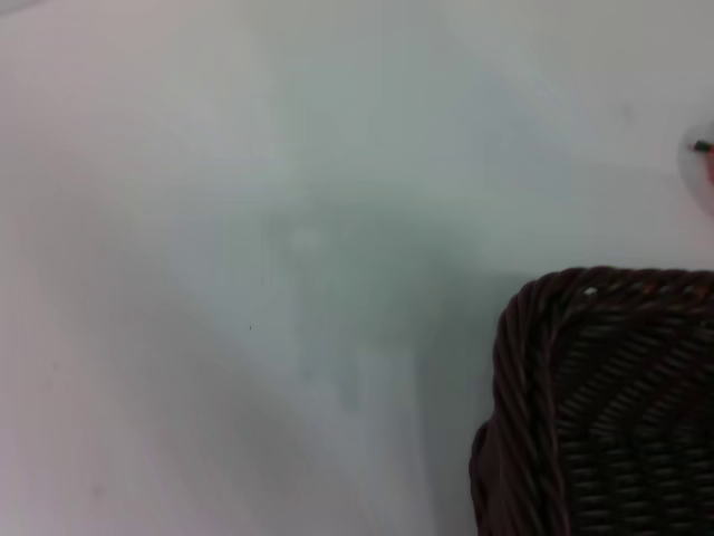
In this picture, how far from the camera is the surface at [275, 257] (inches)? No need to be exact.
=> Maybe 14 inches.
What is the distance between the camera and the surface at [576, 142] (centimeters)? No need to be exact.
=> The surface at [576, 142] sits about 40 centimeters away.
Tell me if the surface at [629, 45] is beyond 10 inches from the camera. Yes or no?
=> yes
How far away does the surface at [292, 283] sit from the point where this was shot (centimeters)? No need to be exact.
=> The camera is 35 centimeters from the surface at [292, 283].
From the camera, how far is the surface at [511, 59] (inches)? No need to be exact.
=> Roughly 16 inches from the viewpoint.
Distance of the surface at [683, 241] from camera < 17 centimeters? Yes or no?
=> no
